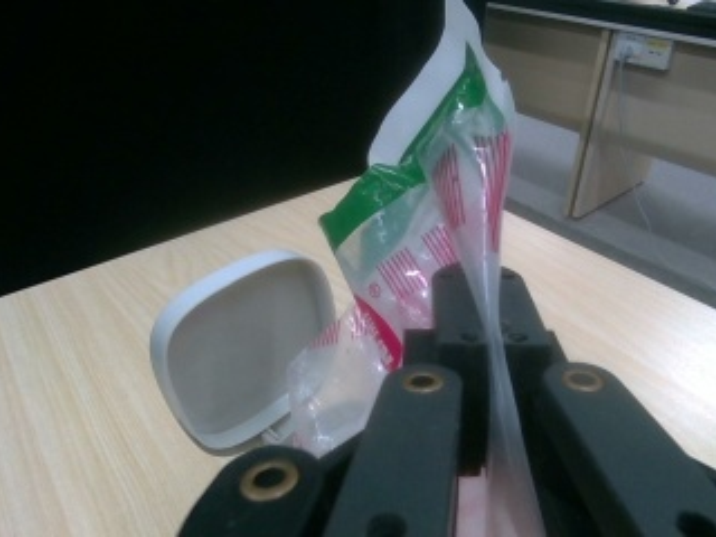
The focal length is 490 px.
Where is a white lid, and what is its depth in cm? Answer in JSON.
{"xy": [238, 325], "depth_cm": 18.5}
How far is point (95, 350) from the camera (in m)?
0.382
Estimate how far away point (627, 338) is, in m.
0.421
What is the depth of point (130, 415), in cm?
33.4
